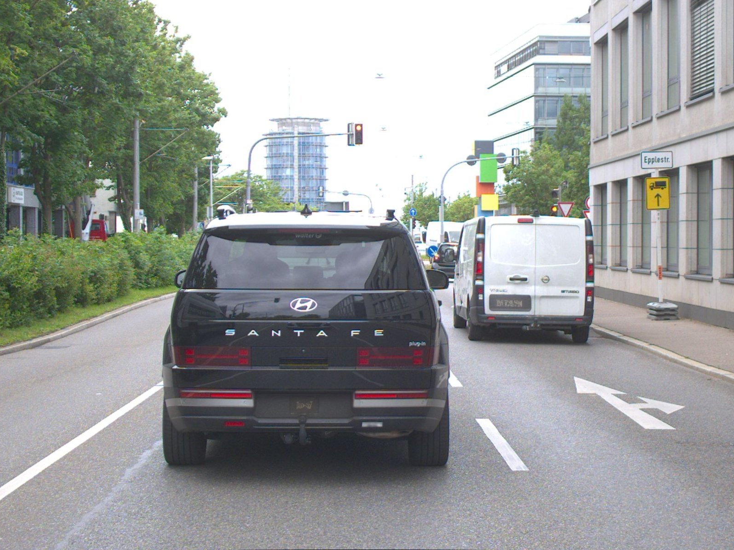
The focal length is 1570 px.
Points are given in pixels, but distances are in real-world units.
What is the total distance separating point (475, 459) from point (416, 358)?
84.5 inches

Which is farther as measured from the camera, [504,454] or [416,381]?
[504,454]

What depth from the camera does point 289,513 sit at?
29.3ft

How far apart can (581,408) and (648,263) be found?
778 inches

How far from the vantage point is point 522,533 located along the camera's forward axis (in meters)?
8.32

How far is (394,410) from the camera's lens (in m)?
9.28

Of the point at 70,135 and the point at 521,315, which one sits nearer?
the point at 521,315

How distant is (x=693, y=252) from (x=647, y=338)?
5.08 metres

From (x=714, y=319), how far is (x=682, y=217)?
4264 millimetres

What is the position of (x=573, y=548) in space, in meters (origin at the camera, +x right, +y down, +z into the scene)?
(1.04, 1.37, 7.95)

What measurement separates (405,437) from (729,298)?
18.0 meters

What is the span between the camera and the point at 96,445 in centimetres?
1188

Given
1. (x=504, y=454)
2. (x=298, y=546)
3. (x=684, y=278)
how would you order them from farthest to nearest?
(x=684, y=278), (x=504, y=454), (x=298, y=546)

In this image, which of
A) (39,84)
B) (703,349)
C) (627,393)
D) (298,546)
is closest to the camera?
(298,546)

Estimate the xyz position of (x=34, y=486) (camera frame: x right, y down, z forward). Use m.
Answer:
(-2.09, 1.32, 9.86)

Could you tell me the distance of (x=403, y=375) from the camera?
9.28 m

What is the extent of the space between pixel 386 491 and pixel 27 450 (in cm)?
330

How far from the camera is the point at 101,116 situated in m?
61.5

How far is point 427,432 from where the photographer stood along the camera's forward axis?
931 cm

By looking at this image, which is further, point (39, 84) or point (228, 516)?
point (39, 84)

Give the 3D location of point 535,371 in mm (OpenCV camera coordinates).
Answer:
(2012, 1145, 18790)

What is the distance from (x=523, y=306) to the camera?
23.3 meters

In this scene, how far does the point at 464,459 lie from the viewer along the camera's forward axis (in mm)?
11184
